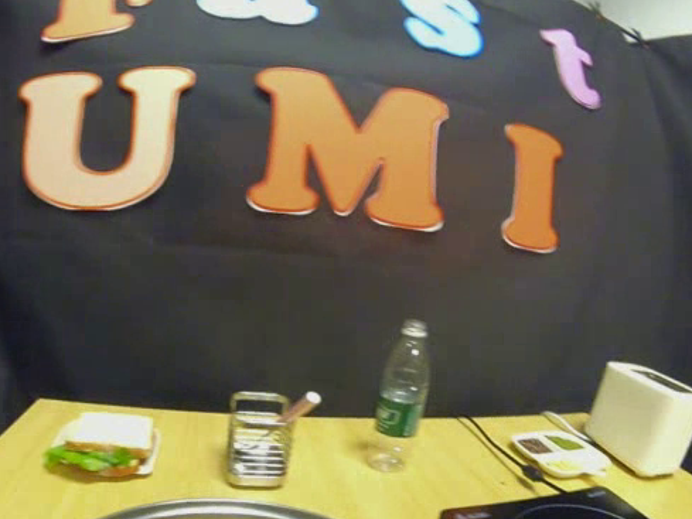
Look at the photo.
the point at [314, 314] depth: 79 centimetres
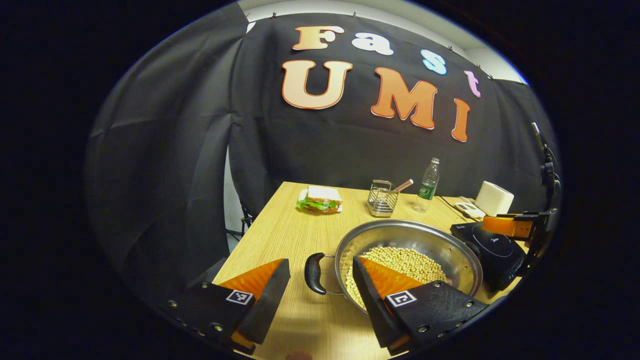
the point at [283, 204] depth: 47 centimetres
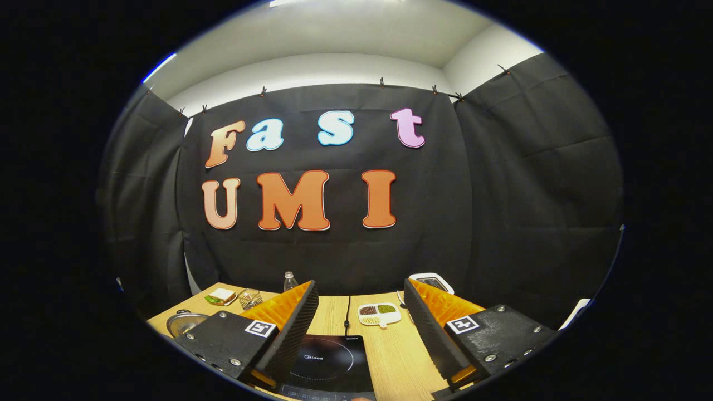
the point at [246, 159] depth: 79 centimetres
